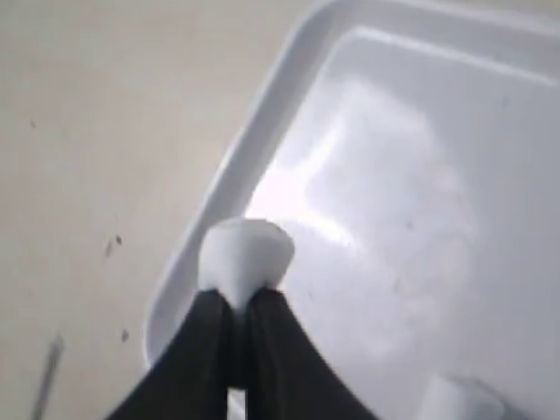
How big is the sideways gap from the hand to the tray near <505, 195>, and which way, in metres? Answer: 0.082 metres right
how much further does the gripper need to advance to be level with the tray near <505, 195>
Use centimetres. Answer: about 7.9 centimetres
